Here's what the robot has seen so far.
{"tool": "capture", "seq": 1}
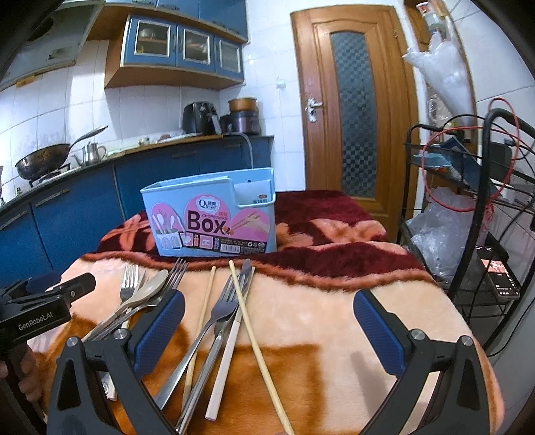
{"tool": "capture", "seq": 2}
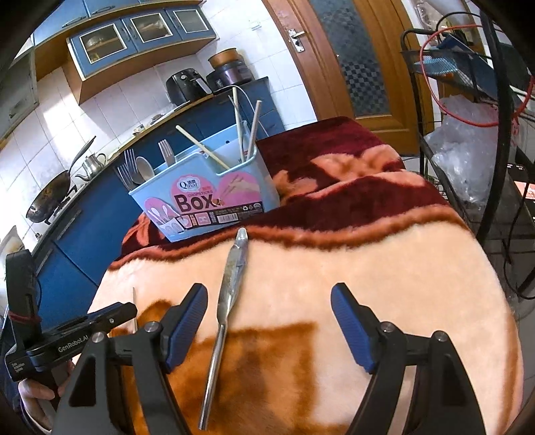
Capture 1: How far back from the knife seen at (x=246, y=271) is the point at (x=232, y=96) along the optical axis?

4.3 feet

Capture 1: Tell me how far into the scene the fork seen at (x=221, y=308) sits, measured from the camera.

0.6 feet

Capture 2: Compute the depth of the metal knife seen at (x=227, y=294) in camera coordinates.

0.6 feet

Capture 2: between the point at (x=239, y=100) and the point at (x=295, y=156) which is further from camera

The point at (x=239, y=100)

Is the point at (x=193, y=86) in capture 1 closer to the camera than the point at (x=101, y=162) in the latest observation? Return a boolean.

False

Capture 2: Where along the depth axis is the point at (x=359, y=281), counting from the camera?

0.5 feet

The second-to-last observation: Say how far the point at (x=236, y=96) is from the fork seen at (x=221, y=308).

6.1 feet

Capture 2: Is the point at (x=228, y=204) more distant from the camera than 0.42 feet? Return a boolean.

True

